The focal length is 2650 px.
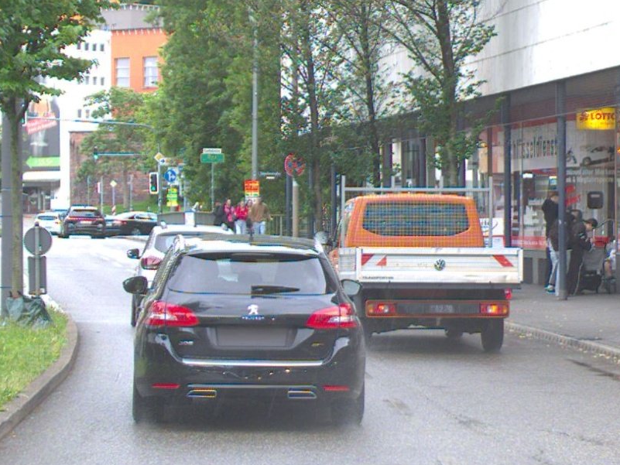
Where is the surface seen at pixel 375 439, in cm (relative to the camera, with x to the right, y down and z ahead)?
(48, 152, 1965)

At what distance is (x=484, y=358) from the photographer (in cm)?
3168

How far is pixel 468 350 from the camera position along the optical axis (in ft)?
102

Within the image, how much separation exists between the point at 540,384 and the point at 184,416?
319 inches

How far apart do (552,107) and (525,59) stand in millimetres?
2090

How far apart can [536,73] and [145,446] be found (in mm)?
30181

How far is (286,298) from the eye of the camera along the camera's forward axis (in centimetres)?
1919

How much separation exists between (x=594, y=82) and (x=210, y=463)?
27.0 m

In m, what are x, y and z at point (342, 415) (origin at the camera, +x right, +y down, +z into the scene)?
(0.24, 1.37, 19.91)

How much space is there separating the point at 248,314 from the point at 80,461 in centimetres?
205

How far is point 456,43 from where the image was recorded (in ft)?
185

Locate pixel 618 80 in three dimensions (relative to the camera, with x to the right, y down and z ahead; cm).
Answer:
(499, -243, 4278)

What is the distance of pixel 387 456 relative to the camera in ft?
61.0

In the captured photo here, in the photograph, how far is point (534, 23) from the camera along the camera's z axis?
4853cm

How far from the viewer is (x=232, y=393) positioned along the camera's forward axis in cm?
1899

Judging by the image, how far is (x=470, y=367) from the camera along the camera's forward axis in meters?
29.8

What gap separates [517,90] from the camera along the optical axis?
50.0m
